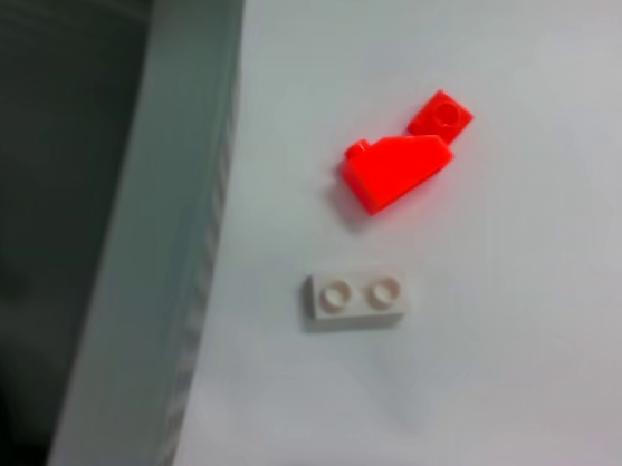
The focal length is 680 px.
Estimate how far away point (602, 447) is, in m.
0.222
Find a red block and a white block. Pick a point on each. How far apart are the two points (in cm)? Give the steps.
Red block: pixel (441, 117), depth ≈ 23.7 cm
White block: pixel (357, 293), depth ≈ 22.2 cm
Gap across the image ≈ 6.7 cm
Depth gap = 23.7 − 22.2 = 1.5 cm
Total distance = √(gap across the image² + depth gap²) = √(6.7² + 1.5²) = 6.9 cm
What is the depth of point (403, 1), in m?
0.256
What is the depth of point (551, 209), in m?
0.240
